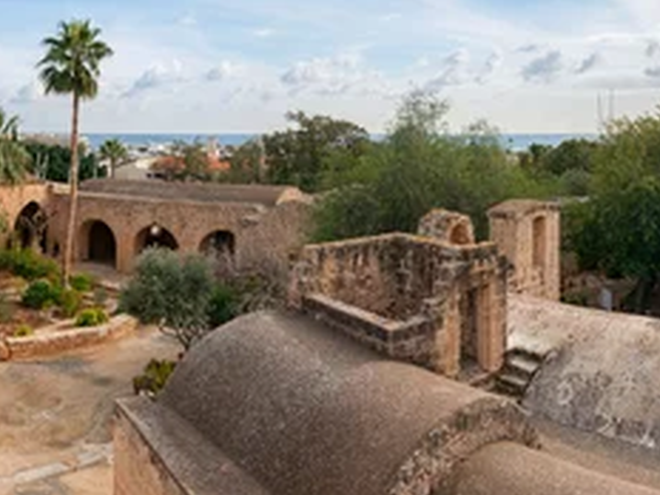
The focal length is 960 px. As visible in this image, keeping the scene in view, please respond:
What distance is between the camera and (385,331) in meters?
8.88

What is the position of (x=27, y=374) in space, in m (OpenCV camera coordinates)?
(-6.60, 2.76, 20.17)

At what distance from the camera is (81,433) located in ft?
55.5

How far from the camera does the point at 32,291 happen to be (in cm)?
2650

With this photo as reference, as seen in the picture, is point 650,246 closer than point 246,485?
No

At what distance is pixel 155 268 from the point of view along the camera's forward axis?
2231cm

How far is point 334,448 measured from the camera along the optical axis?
24.0 feet

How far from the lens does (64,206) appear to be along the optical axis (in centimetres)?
3535

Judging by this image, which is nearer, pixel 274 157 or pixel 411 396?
pixel 411 396

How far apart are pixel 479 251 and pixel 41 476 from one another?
26.0ft

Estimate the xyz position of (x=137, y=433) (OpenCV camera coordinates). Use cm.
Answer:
(-179, 174, 876)

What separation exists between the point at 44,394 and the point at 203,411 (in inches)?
433

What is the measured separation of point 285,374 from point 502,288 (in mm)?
3877

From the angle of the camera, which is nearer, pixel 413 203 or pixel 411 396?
pixel 411 396

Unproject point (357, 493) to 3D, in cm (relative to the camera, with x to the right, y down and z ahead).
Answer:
(17, 171, 675)

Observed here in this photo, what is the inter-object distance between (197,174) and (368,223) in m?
31.8

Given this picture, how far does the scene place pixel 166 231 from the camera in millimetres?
35401

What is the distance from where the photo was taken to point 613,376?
11745 mm

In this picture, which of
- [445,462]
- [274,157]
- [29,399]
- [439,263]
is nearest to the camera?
[445,462]

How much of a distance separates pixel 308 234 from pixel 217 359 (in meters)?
17.7

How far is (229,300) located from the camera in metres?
23.9

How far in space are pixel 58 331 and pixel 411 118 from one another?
429 inches

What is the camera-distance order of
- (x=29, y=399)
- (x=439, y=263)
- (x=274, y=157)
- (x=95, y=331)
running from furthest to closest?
(x=274, y=157) → (x=95, y=331) → (x=29, y=399) → (x=439, y=263)
